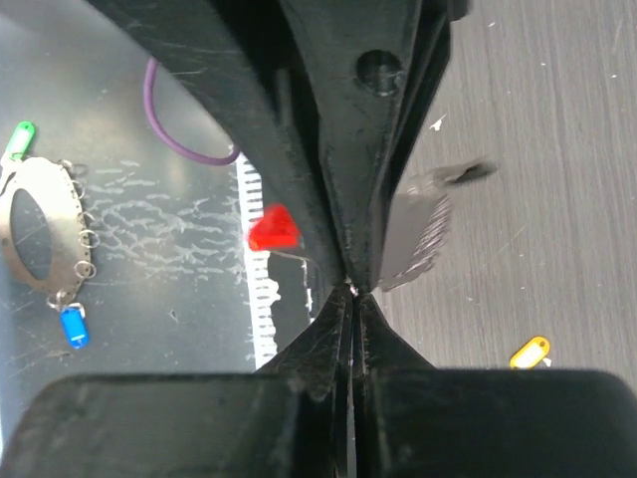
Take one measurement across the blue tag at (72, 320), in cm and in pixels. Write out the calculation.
True size ≈ 5.0 cm
Endpoints: (70, 306), (78, 347)
Apparent size = sqrt((78 - 70)^2 + (347 - 306)^2) = 42 px
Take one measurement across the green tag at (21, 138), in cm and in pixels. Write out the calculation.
True size ≈ 5.0 cm
Endpoints: (11, 159), (29, 123)
Apparent size = sqrt((29 - 11)^2 + (159 - 123)^2) = 40 px
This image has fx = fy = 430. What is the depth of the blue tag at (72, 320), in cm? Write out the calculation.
Distance = focal length * true size / apparent size = 430 * 5.0 / 42 = 51.2 cm
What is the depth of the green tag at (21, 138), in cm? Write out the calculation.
Distance = focal length * true size / apparent size = 430 * 5.0 / 40 = 53.8 cm
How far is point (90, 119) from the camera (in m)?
0.511
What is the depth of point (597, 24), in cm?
44.8
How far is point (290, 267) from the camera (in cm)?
48.6
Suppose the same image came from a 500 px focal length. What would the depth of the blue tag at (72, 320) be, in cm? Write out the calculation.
Distance = focal length * true size / apparent size = 500 * 5.0 / 42 = 59.5 cm
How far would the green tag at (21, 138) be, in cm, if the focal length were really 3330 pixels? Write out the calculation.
Distance = focal length * true size / apparent size = 3330 * 5.0 / 40 = 416.2 cm
